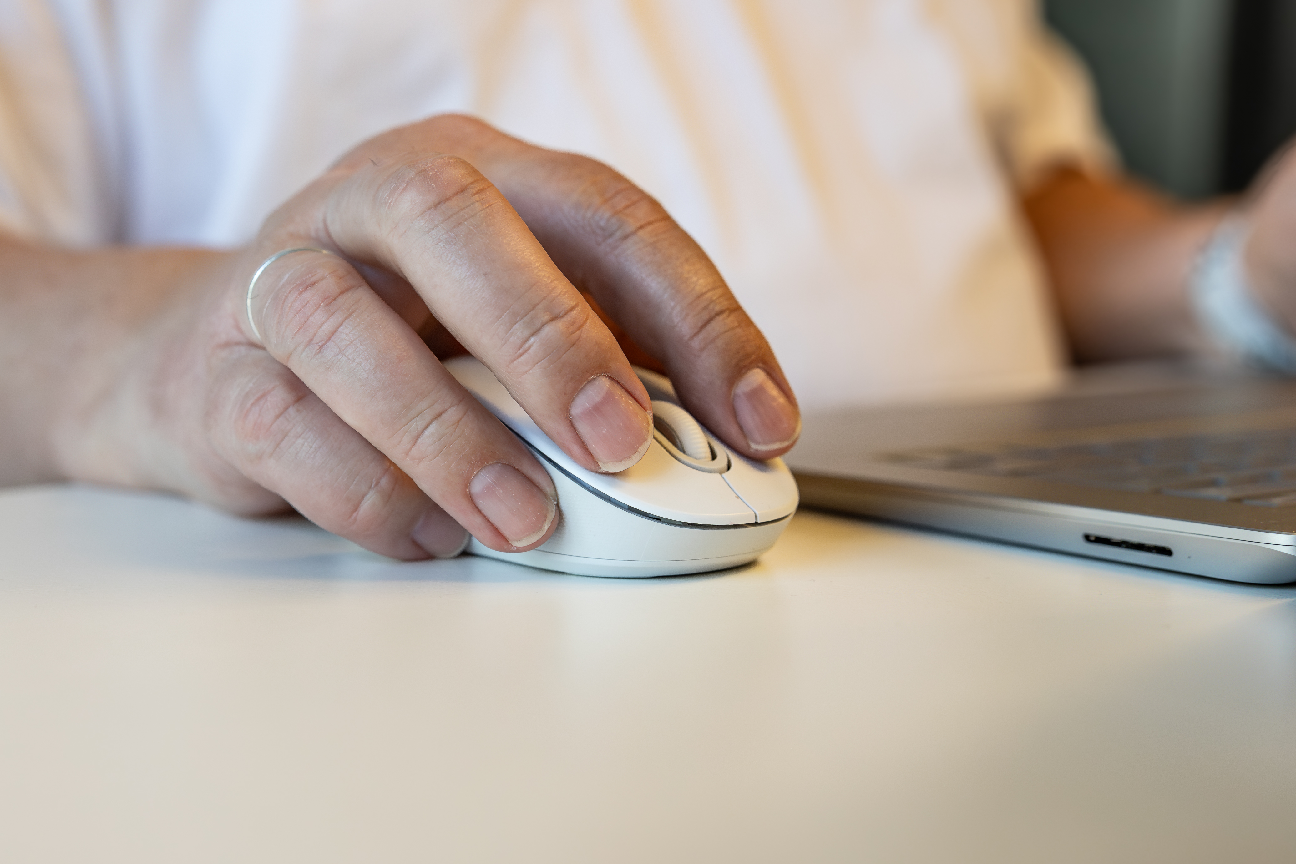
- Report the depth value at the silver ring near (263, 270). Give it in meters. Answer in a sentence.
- Along the camera's viewing axis, the silver ring near (263, 270) is 0.254m out.
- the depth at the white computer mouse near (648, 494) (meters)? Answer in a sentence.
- The white computer mouse near (648, 494) sits 0.238m from the camera.
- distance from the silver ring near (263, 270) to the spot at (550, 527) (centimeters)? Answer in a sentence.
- Taking depth into account, the silver ring near (263, 270) and the spot at (550, 527) are 6.8cm apart.
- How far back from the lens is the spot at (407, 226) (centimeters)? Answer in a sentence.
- Measured from the camera, the spot at (407, 226) is 23.9cm away.
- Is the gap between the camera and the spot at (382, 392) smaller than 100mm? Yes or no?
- No
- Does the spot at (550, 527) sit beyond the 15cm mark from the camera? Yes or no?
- Yes
